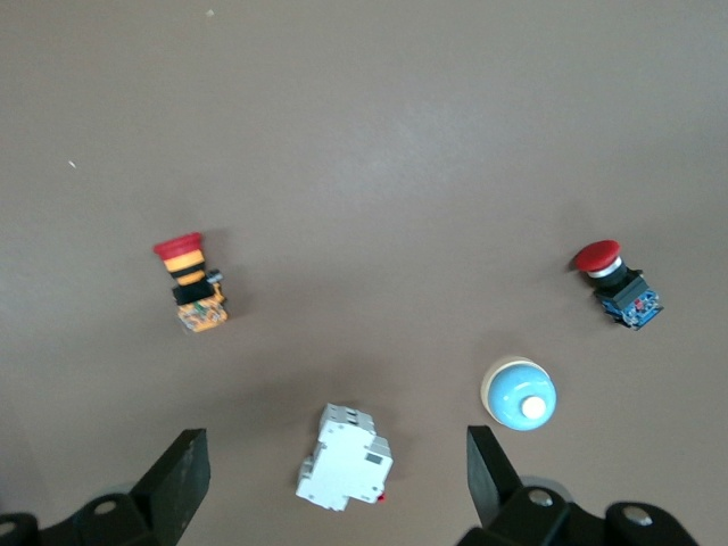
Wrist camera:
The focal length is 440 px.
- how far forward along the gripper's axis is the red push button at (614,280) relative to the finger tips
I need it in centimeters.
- 21.5 cm
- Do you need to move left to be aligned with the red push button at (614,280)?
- no
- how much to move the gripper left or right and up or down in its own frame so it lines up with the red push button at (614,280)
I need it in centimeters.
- right by 22.7 cm and up by 3.0 cm
